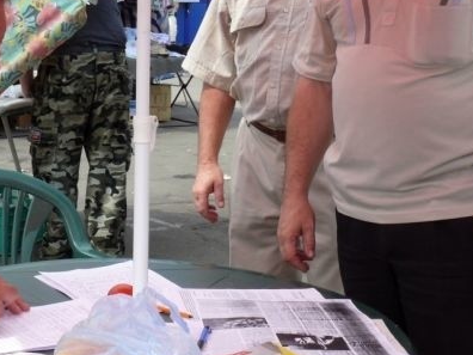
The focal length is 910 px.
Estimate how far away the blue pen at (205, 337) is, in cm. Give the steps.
Edge pixels: (209, 326), (199, 348)
True size across the view: about 5.0 cm
Size in the image = sqrt((209 - 199)^2 + (348 - 326)^2) = 24 px
Distance = focal length * true size / size in the image = 910 * 5.0 / 24 = 189.6 cm
